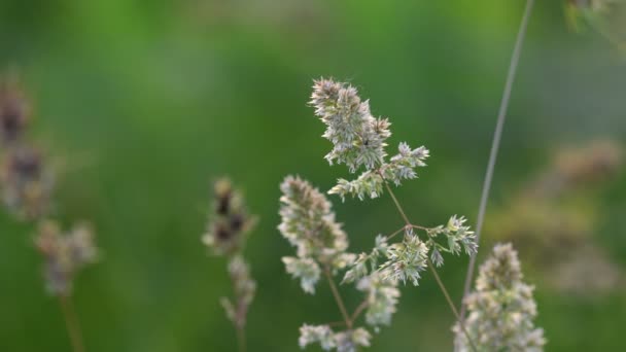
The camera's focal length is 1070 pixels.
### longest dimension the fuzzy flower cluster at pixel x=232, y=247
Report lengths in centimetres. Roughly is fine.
Roughly 5 cm

